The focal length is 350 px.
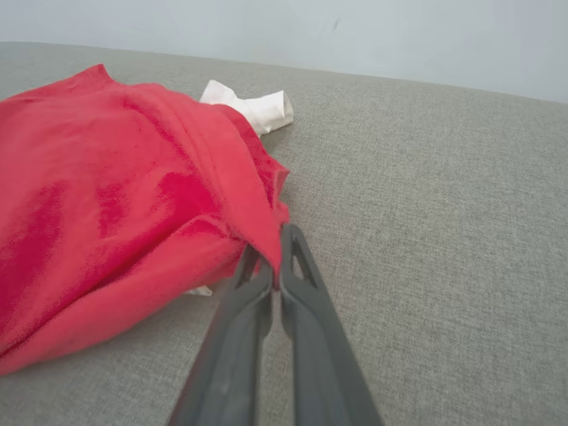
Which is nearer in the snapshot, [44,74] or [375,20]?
[44,74]

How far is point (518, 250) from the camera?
0.166 m

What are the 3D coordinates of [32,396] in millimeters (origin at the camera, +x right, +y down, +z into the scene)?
(-100, 73, 132)

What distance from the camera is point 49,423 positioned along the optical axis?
4.93 inches

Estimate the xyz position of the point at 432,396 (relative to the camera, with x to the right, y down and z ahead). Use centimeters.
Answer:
(5.5, 6.8, 12.3)

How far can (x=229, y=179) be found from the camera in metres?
0.128

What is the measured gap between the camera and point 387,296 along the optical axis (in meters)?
0.152

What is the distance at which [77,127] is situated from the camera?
0.173 metres

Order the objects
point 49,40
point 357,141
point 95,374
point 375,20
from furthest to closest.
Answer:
point 49,40
point 375,20
point 357,141
point 95,374

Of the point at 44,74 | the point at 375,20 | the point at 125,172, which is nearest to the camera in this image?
the point at 125,172

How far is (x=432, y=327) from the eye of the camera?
0.141 meters

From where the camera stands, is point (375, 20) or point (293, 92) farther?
point (375, 20)

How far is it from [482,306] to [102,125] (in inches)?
7.72

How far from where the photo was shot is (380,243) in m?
0.172

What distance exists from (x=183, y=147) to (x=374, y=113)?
166 millimetres

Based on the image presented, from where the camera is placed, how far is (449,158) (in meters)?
0.219

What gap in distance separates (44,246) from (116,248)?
0.028 meters

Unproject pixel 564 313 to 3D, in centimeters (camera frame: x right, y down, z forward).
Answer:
(12.1, 4.3, 14.1)

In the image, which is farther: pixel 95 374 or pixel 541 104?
pixel 541 104

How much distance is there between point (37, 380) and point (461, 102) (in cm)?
32.7

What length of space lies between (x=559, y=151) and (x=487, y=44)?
0.257 m

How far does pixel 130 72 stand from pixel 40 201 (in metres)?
0.250

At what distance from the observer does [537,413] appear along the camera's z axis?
0.117m
